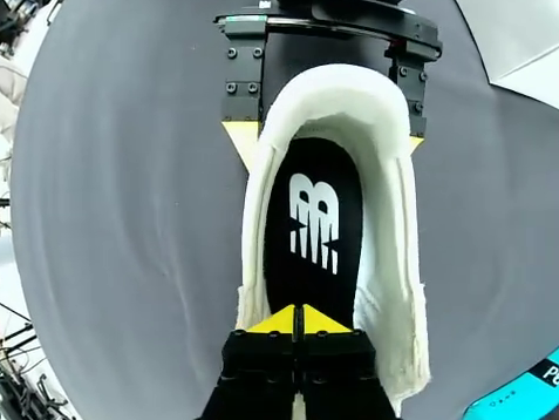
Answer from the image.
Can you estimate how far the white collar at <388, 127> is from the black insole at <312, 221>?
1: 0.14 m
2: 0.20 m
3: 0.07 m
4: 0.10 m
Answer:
3: 0.07 m
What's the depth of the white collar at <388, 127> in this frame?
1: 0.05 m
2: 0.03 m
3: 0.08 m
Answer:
3: 0.08 m
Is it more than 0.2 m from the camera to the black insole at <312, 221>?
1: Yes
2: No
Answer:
2: No
